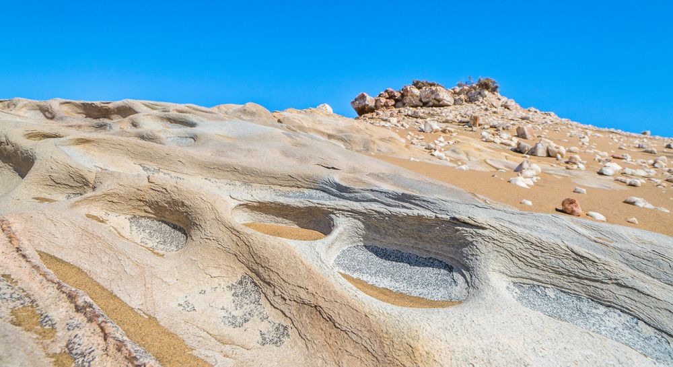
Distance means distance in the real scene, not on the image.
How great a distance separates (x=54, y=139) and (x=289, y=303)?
4260mm

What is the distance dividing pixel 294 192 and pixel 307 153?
4.95ft

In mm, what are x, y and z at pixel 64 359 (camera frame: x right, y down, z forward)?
(-1185, 770, 1413)

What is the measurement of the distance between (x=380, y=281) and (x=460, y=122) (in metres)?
14.3

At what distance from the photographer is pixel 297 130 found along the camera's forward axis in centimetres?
874

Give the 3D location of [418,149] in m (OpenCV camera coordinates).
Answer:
(2.45, -1.00, 9.62)

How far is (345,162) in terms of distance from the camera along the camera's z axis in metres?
5.10

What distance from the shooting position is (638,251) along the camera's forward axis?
2744mm

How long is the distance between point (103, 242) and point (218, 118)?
5.23 metres

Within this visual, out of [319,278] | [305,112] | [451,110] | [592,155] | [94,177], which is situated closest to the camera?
[319,278]

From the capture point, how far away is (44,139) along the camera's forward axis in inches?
183

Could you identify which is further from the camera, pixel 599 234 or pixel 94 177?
pixel 94 177

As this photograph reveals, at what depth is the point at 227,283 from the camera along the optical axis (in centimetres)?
258

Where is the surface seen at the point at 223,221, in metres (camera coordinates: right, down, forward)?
(-1.01, 0.34, 2.91)

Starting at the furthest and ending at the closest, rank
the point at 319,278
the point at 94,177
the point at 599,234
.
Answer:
1. the point at 94,177
2. the point at 599,234
3. the point at 319,278

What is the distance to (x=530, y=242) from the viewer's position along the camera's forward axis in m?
2.81

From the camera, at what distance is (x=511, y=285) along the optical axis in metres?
2.79

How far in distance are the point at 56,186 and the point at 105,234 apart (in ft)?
5.81

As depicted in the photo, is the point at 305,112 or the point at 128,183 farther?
the point at 305,112

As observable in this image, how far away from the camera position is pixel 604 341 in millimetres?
2271

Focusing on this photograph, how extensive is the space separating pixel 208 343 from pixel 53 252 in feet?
4.49

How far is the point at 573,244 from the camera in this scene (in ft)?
9.14

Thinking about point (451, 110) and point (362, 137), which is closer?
point (362, 137)
